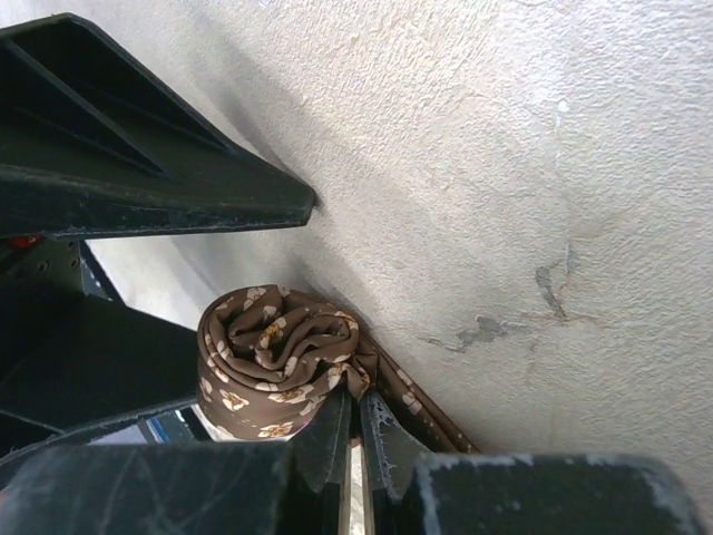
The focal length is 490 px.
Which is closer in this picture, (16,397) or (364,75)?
(364,75)

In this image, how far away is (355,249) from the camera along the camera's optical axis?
0.451 ft

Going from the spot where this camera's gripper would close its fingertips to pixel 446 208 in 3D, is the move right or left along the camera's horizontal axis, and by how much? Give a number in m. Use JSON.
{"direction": "right", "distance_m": 0.020}

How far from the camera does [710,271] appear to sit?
76 millimetres

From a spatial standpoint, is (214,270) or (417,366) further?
(214,270)

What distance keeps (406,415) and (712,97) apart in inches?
4.01

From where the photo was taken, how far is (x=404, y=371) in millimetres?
141

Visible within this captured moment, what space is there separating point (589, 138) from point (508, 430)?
2.88 inches

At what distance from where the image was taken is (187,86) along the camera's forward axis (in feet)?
0.568

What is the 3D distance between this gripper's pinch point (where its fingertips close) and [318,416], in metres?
0.033

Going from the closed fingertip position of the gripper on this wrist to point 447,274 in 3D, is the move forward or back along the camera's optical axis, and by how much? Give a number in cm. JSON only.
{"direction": "back", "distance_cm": 3.0}

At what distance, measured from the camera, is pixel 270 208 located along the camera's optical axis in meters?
0.127

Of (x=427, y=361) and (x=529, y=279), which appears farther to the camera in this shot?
(x=427, y=361)

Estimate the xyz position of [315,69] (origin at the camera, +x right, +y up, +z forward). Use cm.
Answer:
(-1.0, 5.0, 12.4)

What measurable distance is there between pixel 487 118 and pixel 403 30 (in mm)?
27

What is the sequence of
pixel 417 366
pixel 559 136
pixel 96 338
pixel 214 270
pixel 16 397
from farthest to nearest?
1. pixel 214 270
2. pixel 96 338
3. pixel 16 397
4. pixel 417 366
5. pixel 559 136

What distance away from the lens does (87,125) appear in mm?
118

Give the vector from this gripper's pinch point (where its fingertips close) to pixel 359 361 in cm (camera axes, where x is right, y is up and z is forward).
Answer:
(0.1, 1.1, -0.8)

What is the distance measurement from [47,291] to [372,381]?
123 millimetres

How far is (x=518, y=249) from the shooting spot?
0.327 ft

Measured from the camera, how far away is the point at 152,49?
0.599 feet

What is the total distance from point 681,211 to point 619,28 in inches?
1.19

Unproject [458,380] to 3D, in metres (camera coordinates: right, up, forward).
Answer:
(0.027, -0.030, 0.126)

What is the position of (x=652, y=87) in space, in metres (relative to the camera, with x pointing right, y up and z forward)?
(0.045, 0.028, 0.073)

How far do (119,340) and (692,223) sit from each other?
0.184 m

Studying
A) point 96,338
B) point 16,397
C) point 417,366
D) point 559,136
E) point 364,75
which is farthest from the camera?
point 96,338

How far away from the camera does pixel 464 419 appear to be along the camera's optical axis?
12.9 cm
